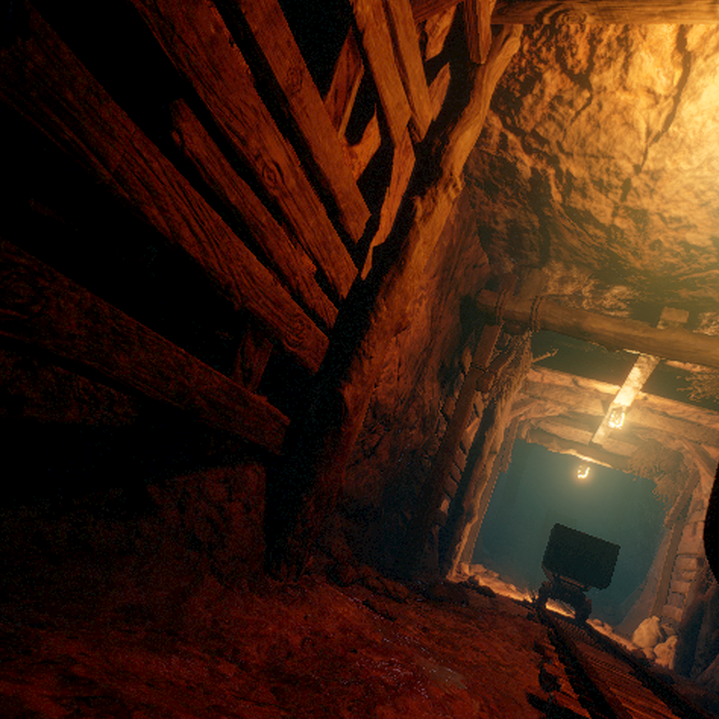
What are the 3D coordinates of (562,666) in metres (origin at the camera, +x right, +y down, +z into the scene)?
(1.35, 2.04, 3.00)

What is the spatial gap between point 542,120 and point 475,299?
2465mm

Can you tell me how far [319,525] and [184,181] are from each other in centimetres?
198

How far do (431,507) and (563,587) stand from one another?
3.50 m

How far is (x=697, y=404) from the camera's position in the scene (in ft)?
25.2

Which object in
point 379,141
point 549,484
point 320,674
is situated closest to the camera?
point 320,674

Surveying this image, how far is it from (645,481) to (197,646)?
58.2 feet

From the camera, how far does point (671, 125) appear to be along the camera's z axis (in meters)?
4.09

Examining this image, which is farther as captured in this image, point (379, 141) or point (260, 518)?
point (379, 141)

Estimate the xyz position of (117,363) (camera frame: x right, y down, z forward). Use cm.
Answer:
(-83, 2, 170)

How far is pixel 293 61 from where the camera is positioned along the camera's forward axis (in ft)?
7.02

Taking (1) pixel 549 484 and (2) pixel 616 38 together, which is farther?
(1) pixel 549 484

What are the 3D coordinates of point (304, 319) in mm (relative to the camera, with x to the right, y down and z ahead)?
(-300, -210, 2707)

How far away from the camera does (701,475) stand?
31.0 feet

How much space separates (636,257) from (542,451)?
18.4 metres

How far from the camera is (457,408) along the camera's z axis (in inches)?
258

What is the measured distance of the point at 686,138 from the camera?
162 inches

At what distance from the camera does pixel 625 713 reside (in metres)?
1.83

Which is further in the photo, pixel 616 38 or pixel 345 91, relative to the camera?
pixel 616 38

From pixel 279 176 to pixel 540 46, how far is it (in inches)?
116

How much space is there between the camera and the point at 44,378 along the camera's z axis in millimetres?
2004

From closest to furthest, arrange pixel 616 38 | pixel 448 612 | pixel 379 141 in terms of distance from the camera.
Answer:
pixel 379 141
pixel 616 38
pixel 448 612

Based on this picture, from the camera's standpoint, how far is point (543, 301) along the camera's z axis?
6309mm
